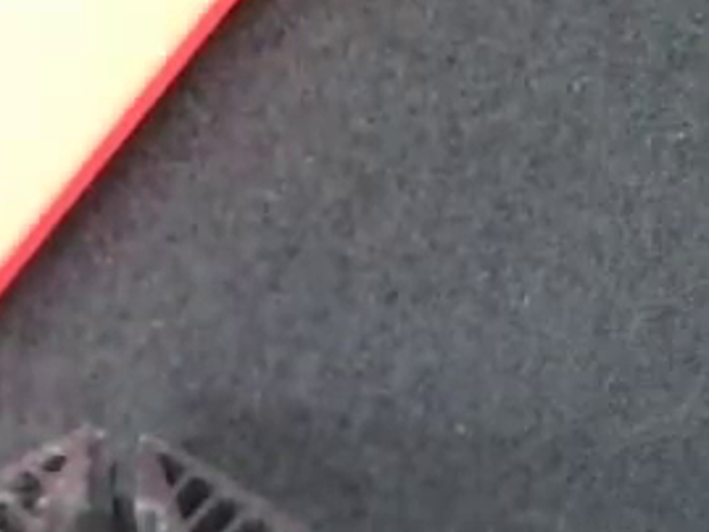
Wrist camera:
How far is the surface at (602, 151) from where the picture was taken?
About 14.4 centimeters.
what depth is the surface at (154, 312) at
About 13.7 centimeters.
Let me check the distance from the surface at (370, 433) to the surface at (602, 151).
About 4.2 centimeters.
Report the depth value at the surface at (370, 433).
About 13.9 centimeters.
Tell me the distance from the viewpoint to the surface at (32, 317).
About 13.6 centimeters.
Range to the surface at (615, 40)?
About 14.5 centimeters.
